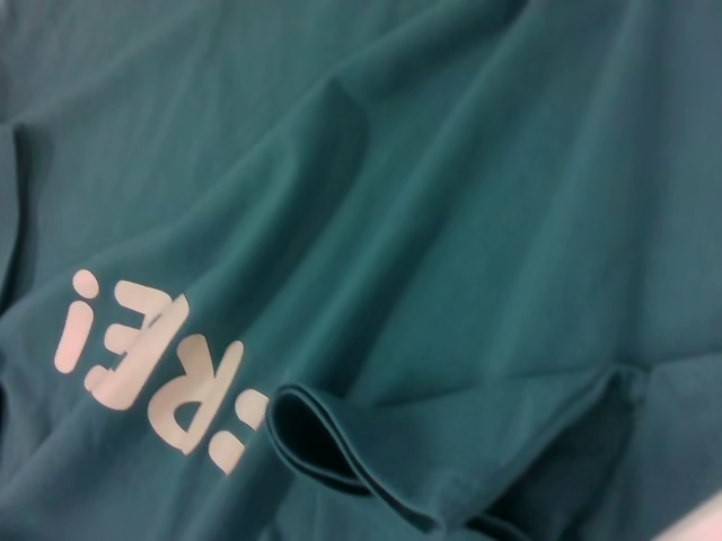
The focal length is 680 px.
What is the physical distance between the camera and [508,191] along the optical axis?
23.2cm

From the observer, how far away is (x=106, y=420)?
0.27m

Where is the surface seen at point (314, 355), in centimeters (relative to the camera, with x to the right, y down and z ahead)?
(-1.9, 2.8, 23.8)

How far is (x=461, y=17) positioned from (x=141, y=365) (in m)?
0.18

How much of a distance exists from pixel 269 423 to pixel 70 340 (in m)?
0.13

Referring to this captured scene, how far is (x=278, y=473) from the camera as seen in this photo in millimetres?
236

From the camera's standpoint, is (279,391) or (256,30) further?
(256,30)

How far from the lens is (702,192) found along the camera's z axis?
20.5 centimetres

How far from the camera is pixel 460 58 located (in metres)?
0.26

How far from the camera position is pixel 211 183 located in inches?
11.75

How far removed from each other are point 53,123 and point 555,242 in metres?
0.28

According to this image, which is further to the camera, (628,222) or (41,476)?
(41,476)

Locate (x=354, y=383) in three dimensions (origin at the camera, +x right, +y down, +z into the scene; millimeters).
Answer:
(-4, 38, 237)

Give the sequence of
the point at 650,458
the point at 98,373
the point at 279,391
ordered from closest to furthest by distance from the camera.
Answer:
1. the point at 650,458
2. the point at 279,391
3. the point at 98,373

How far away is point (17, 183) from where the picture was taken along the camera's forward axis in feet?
1.19

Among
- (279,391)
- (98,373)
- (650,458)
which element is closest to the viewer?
(650,458)

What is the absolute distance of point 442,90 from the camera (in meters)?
0.26

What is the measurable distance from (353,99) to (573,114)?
3.28 inches

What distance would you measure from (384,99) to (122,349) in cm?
15.1

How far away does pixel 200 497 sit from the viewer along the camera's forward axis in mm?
249

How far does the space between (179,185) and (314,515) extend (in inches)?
6.23

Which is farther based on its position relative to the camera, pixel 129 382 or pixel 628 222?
pixel 129 382

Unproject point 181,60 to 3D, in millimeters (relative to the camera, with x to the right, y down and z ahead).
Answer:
(-89, -102, 329)
